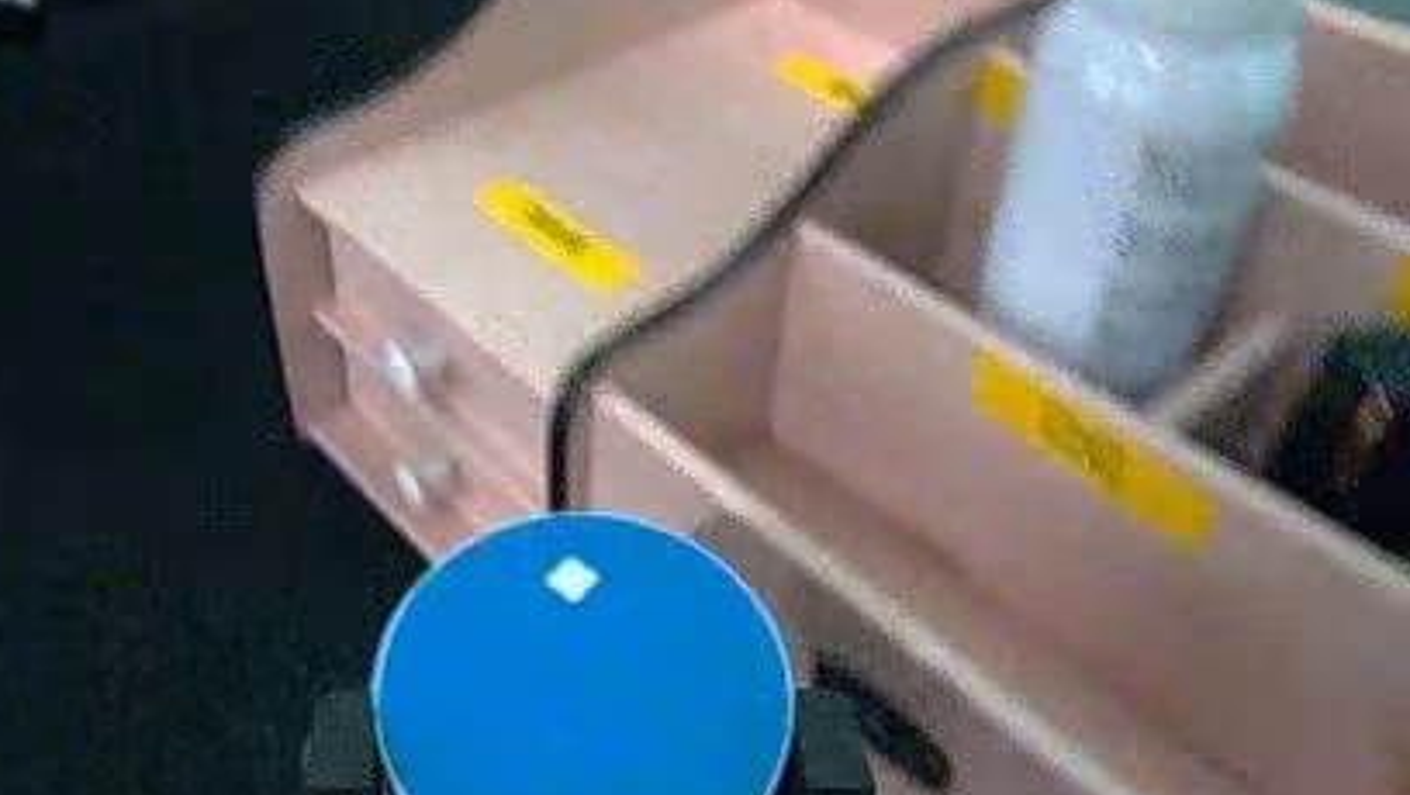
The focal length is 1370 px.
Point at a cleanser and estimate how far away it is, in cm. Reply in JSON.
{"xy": [1155, 105], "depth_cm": 22.7}
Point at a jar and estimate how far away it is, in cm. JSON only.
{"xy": [585, 737], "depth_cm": 14.7}
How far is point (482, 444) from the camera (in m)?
0.320
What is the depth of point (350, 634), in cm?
33.4
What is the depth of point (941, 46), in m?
0.294
